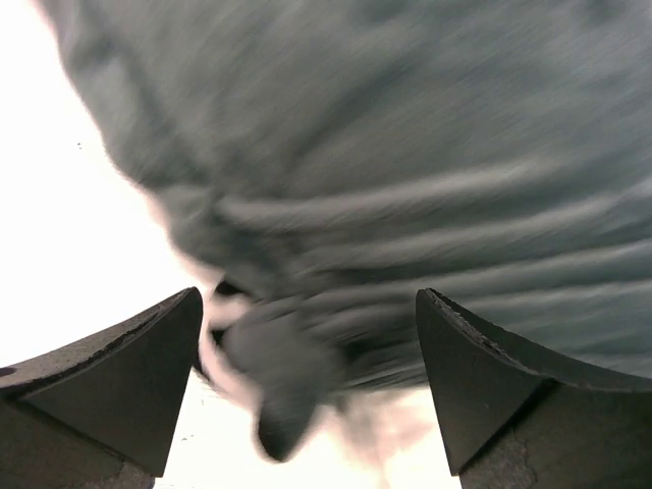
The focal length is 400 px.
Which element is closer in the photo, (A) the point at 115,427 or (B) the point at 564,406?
(B) the point at 564,406

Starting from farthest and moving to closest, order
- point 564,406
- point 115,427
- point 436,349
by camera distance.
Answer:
point 436,349 > point 115,427 > point 564,406

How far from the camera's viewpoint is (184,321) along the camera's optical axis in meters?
0.131

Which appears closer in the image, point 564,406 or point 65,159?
point 564,406

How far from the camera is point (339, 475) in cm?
36.8

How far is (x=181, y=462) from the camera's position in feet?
1.039

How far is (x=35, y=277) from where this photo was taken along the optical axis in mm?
277

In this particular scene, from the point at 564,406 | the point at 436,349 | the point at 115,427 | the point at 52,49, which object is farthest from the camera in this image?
the point at 52,49

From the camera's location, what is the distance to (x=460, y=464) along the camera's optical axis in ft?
0.339

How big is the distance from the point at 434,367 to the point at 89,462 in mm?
96

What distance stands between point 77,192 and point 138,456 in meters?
0.248

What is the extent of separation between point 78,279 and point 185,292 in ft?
0.650

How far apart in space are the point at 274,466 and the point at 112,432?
297mm

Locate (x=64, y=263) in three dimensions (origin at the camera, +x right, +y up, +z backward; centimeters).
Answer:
(-18.5, -1.0, -28.4)

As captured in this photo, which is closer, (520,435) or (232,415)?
(520,435)

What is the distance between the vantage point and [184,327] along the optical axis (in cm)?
13.1

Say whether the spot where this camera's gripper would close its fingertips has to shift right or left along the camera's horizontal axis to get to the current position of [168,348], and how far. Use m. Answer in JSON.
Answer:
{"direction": "left", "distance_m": 0.041}

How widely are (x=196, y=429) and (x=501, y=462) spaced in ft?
0.975

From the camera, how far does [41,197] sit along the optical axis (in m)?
0.278

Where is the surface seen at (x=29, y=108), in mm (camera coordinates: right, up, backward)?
(-205, 98, -276)

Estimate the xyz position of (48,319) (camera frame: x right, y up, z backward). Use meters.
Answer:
(-0.195, -0.050, -0.281)

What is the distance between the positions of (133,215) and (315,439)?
24.5 cm

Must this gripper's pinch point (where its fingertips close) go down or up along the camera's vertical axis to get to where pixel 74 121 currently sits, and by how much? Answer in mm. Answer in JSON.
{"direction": "up", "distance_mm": 109}

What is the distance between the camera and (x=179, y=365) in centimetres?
12.6

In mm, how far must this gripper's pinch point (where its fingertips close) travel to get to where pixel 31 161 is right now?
249

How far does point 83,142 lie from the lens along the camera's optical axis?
0.288 meters

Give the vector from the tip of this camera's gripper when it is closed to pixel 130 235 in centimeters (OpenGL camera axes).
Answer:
(-14.0, 2.7, -15.1)
